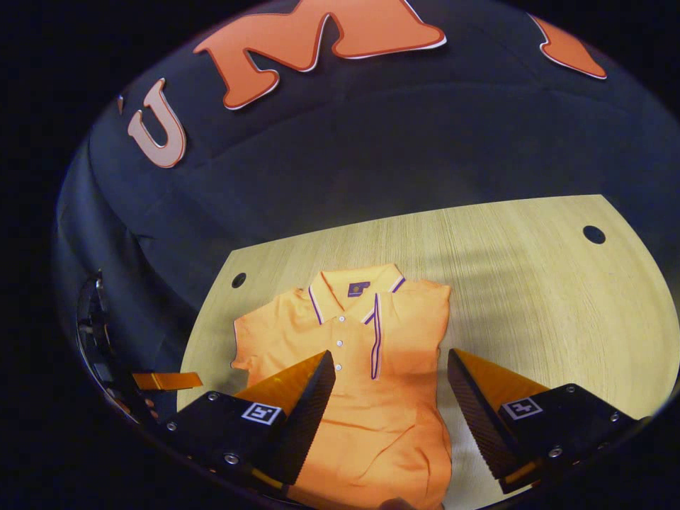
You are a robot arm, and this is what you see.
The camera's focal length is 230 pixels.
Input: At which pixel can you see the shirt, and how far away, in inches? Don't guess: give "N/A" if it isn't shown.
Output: (x=354, y=348), 12.0in
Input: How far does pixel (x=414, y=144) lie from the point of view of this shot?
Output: roughly 12.7in
